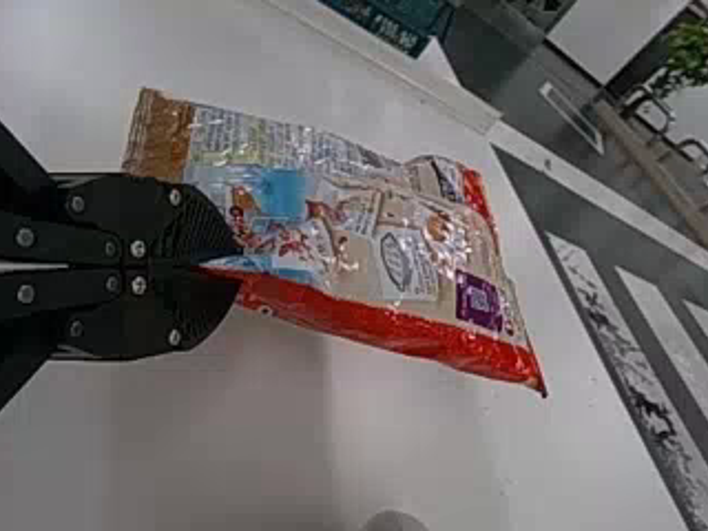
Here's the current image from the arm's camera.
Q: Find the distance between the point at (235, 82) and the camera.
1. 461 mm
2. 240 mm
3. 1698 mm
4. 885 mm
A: 1
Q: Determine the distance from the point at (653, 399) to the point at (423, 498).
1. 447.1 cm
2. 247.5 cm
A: 2
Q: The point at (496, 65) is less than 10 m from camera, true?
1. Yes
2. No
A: 1
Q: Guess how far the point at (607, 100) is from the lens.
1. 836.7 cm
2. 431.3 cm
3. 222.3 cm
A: 1
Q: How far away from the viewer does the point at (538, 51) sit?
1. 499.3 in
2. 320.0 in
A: 2
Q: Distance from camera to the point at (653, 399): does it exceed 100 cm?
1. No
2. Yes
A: 2
